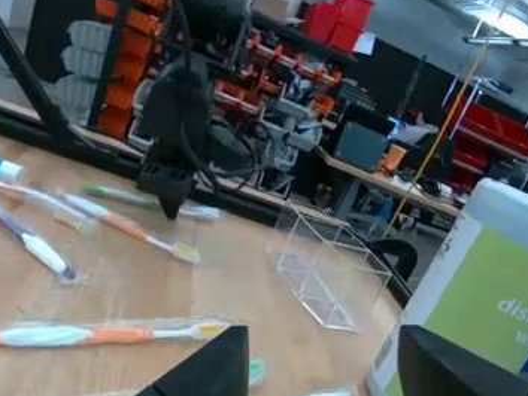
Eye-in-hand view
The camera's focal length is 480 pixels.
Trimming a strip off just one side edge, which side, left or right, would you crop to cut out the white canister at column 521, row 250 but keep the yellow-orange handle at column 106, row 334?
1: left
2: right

2

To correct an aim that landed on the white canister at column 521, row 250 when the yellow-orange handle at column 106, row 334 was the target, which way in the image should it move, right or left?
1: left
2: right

1

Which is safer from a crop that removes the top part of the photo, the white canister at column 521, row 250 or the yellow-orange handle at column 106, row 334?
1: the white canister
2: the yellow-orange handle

2

